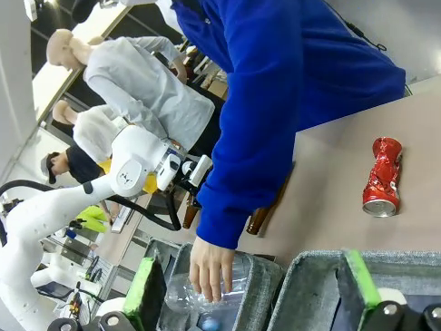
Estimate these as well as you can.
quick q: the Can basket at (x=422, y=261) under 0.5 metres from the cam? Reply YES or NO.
YES
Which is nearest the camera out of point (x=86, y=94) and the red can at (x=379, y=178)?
the red can at (x=379, y=178)
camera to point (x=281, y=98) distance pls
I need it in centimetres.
about 50.7 centimetres
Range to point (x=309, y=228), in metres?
about 0.591 metres
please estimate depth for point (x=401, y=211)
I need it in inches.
about 17.0 inches
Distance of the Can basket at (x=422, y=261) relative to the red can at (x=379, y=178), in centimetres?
about 18.4 centimetres
